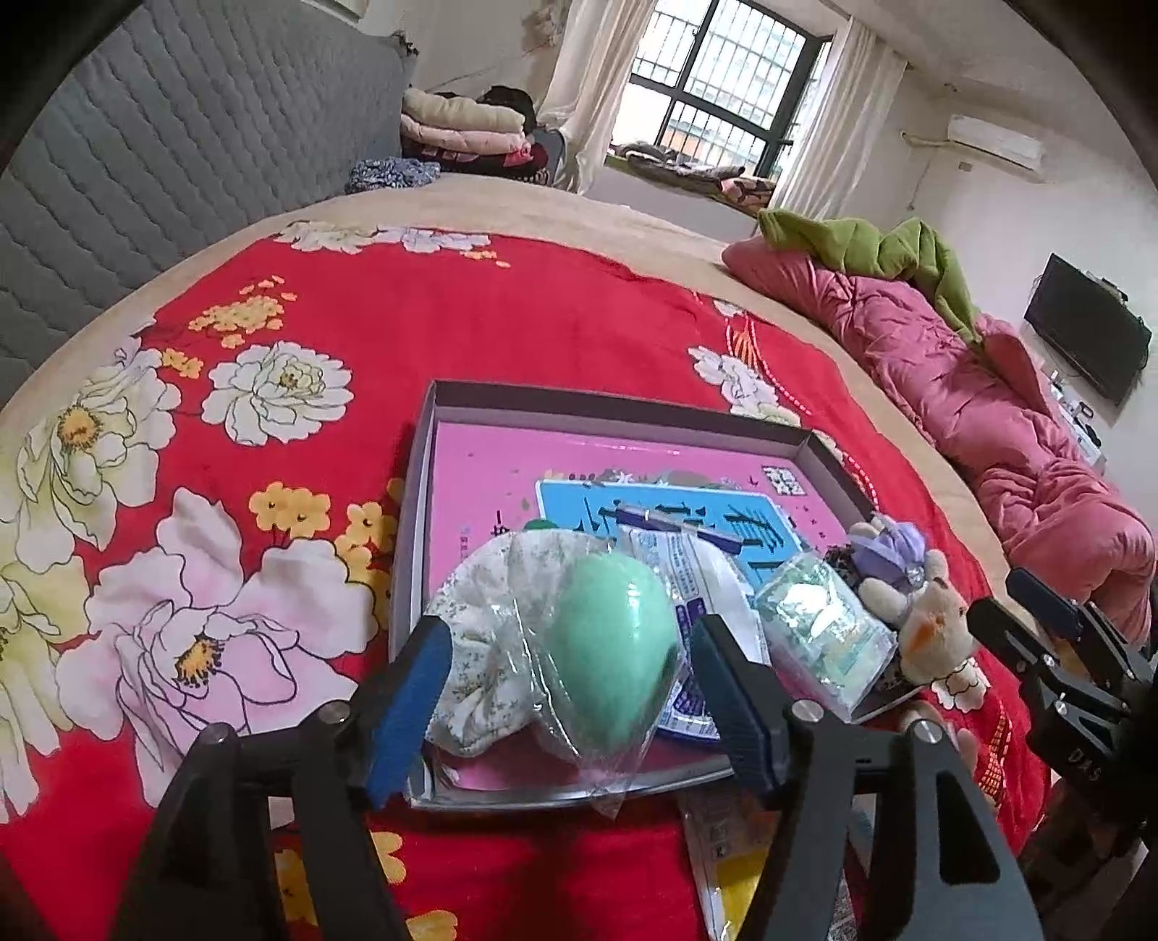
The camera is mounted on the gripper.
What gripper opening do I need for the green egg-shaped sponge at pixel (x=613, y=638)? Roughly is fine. Looks like 0.04 m.
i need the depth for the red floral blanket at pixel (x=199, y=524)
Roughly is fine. Its depth is about 0.15 m.
